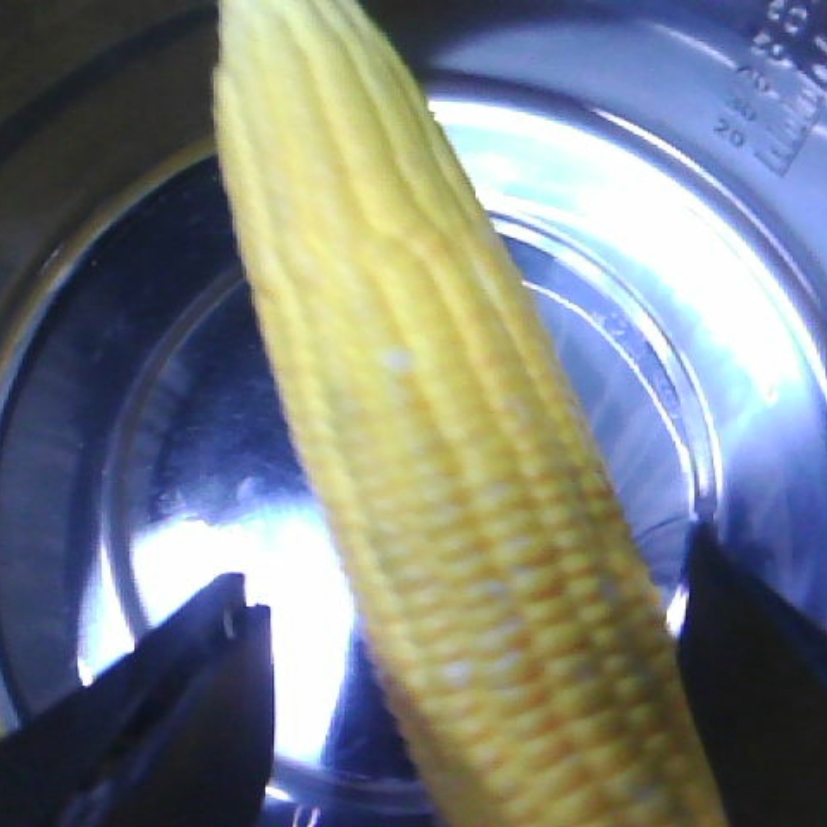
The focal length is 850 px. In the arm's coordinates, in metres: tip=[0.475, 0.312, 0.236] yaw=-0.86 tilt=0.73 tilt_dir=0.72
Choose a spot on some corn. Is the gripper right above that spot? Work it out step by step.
Corn: pixel (443, 481)
Spot straight below the gripper: (478, 626)
Error right in the image: about -0.003 m
Error up in the image: about 0.015 m
Image right, in the arm's axes = (cos(yaw), sin(yaw)) = (cos(-0.86), sin(-0.86)) = (0.652, -0.758)
Image up, in the arm's axes = (-sin(yaw), cos(yaw)) = (0.758, 0.652)
Move = error right * image right + error up * image up = -0.003 * (0.652, -0.758) + 0.015 * (0.758, 0.652) = (0.009, 0.012) m
Target = tip + move = (0.475, 0.312) + (0.009, 0.012) = (0.484, 0.324) m
Distance to move = sqrt(0.009^2 + 0.012^2) = 0.015 m
Lined up (within 0.02 m)? 0.015 < 0.02, so yes
